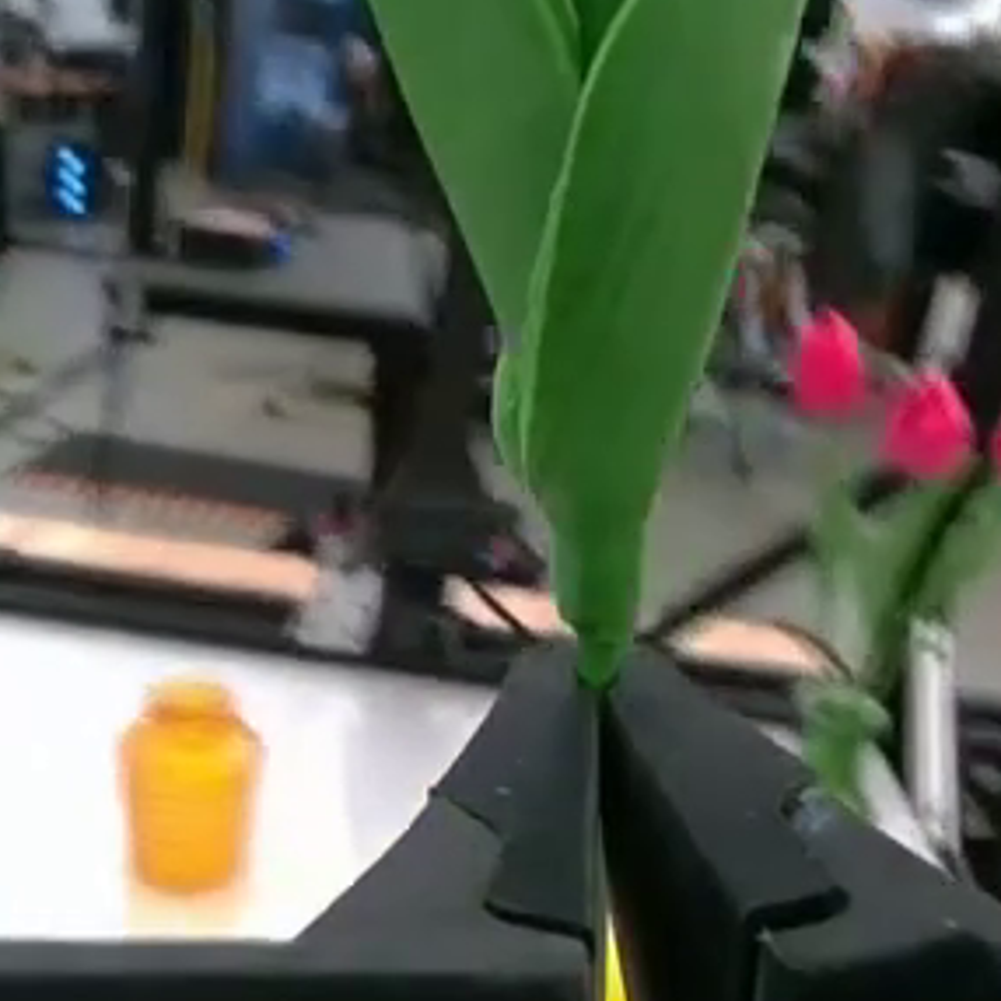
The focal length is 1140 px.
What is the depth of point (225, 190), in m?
1.387
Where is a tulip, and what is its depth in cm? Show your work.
Pixel: (929, 425)
Edges: (894, 467), (961, 400)
Span in the image = √((961 - 894)² + (467 - 400)²) = 95 px
True span ≈ 3.8 cm
Distance from the camera = focal length × true span / span in the image = 1140 × 3.8 / 95 = 45.6 cm
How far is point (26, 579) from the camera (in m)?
0.883
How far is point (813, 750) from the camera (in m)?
0.610
